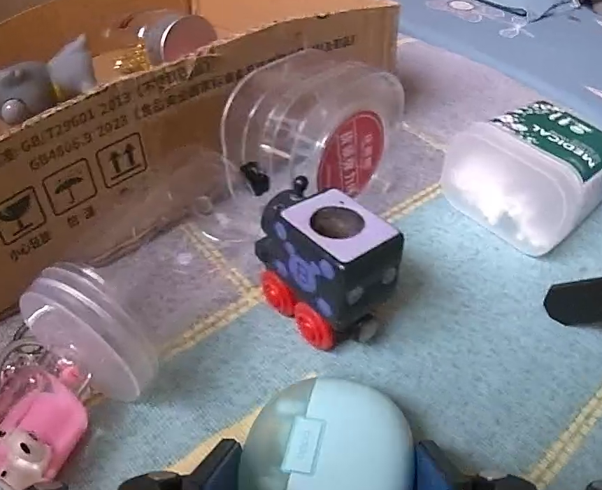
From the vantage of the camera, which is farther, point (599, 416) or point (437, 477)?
point (599, 416)

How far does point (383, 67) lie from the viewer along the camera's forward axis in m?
0.271

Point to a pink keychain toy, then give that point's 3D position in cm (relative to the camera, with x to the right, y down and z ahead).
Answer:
(28,439), at (-8.5, 5.6, 13.6)

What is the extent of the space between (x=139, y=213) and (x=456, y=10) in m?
0.805

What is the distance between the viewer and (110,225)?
212 millimetres

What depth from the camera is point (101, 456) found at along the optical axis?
15.6cm

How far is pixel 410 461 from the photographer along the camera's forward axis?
0.129 metres

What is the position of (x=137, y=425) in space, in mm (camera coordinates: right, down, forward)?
(-57, 60, 164)

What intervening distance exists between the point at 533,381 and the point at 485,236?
7.9 cm

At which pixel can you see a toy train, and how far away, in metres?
(327, 264), 0.154 metres

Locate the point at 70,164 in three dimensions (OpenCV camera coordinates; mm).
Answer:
(-88, -33, 186)

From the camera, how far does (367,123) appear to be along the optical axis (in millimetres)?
208

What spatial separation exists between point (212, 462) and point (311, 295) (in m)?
0.069

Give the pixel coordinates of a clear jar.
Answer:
[90,327]

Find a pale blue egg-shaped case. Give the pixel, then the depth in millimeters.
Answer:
[325,474], 122 millimeters

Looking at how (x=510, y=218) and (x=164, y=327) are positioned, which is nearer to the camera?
(x=164, y=327)

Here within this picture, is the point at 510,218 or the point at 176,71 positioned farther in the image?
the point at 510,218

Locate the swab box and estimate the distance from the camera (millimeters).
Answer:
(531, 180), 203 millimeters

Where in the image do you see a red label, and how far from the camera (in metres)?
[355,157], 0.213 metres

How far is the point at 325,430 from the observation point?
13.0 centimetres

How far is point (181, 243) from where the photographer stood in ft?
0.754

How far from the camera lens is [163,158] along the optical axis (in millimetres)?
214
